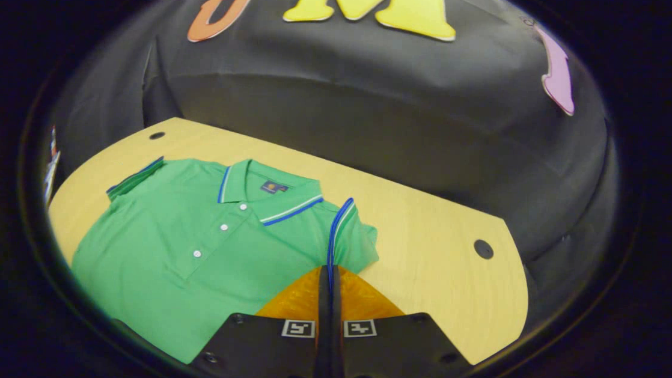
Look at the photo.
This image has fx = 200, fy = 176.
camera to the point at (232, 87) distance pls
Close to 14.5 inches.
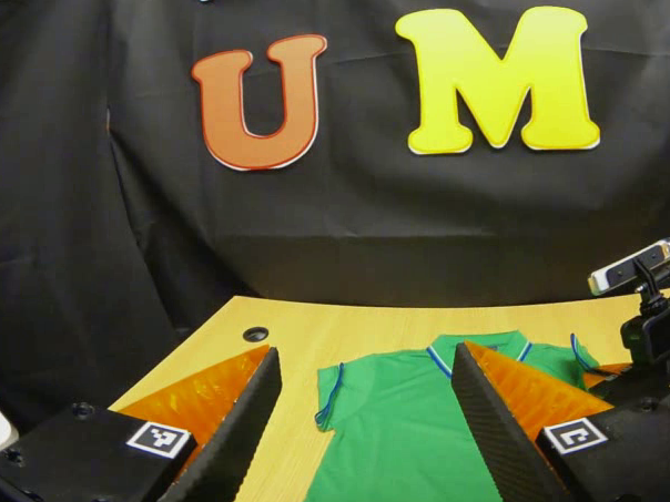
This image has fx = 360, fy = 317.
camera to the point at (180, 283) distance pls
Close to 34.8 inches.
